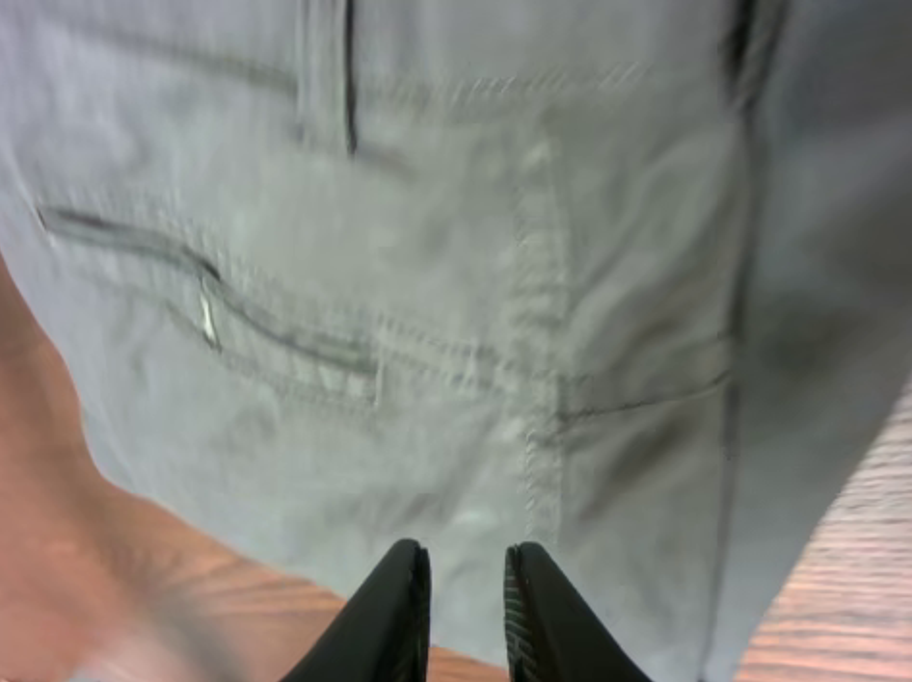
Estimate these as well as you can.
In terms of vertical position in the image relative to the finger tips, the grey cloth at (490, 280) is further up.
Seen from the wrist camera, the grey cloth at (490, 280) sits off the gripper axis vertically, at 1.8 centimetres up.
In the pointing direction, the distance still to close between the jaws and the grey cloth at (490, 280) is 8.6 centimetres.
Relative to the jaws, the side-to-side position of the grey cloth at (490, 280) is 0.6 centimetres to the right.
